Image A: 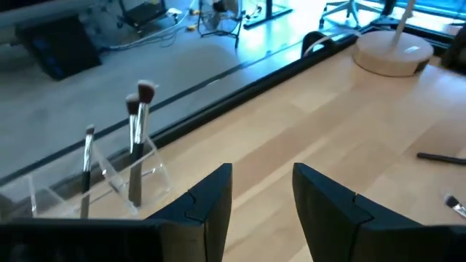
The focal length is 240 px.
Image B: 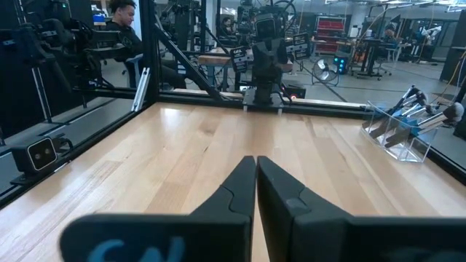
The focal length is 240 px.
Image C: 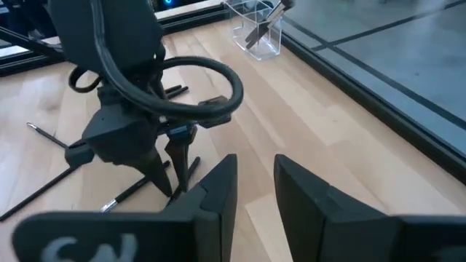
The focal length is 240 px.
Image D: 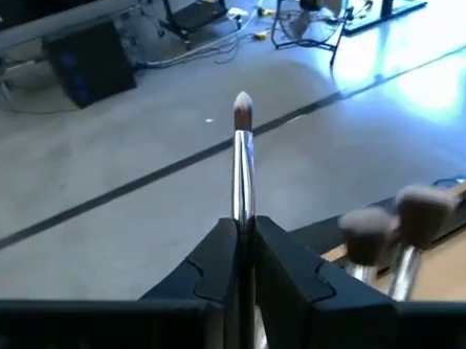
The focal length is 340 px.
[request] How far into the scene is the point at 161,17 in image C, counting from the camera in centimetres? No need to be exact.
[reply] It's about 68 centimeters away.
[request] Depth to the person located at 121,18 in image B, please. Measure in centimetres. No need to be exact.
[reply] Roughly 229 centimeters.
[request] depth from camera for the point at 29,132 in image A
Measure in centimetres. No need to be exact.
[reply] Somewhere near 176 centimeters.
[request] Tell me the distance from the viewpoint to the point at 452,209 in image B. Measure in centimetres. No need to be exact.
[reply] 36 centimeters from the camera.
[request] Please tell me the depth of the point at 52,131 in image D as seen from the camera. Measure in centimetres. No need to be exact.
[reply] It's roughly 223 centimeters from the lens.
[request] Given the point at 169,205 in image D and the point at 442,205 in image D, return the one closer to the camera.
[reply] Closer: the point at 442,205 in image D
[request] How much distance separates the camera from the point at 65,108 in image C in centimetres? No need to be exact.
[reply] I'd estimate 45 centimeters.
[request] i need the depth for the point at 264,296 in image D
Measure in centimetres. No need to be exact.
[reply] The point at 264,296 in image D sits about 9 centimeters away.
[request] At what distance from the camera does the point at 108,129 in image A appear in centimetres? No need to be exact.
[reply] Roughly 171 centimeters from the viewpoint.
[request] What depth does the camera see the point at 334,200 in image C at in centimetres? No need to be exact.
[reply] 7 centimeters or so.
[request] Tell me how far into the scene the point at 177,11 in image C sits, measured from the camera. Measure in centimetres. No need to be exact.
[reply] 72 centimeters, roughly.
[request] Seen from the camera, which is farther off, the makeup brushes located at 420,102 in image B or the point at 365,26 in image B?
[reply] I think the point at 365,26 in image B.
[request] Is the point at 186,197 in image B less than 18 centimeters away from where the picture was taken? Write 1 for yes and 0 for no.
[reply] 0
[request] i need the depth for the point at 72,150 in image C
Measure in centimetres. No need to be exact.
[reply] That's 25 centimeters.
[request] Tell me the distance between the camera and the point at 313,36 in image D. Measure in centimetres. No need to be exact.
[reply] It's roughly 246 centimeters from the lens.
